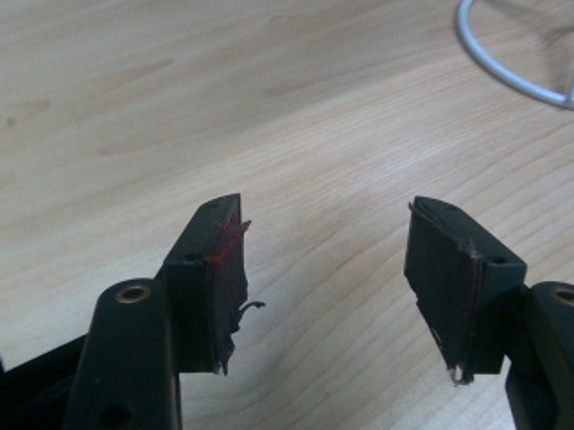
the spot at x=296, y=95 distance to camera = 21.4 centimeters
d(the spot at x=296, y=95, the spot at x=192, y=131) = 6.0 centimeters
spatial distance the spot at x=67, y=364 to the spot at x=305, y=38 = 22.6 centimeters
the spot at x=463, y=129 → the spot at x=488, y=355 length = 15.7 centimeters
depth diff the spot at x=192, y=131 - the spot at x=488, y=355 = 13.1 centimeters
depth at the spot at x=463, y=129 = 20.0 centimeters
